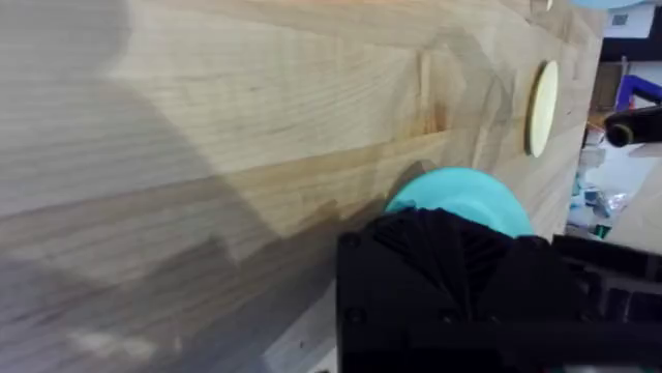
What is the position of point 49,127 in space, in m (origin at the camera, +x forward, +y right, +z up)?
(0.080, -0.059, 0.013)

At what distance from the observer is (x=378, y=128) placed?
18.4 centimetres

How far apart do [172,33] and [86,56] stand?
0.022m

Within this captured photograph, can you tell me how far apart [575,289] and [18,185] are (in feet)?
0.555

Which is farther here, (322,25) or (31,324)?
(322,25)

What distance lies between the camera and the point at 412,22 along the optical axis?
190mm

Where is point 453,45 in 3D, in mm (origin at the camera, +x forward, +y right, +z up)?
(235, 78, 90)

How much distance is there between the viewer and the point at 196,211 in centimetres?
11.3

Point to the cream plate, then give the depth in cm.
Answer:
(541, 107), 45.7 cm

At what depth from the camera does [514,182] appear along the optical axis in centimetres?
43.9

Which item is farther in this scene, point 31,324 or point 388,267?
point 388,267

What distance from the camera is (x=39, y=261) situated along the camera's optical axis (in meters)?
0.084

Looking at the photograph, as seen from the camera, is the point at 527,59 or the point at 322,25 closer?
the point at 322,25

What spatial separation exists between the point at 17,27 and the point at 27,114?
0.054 feet

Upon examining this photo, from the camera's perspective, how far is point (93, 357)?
97mm

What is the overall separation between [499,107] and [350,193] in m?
0.227

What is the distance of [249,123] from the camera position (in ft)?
0.400

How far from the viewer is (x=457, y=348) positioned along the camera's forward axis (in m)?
0.106
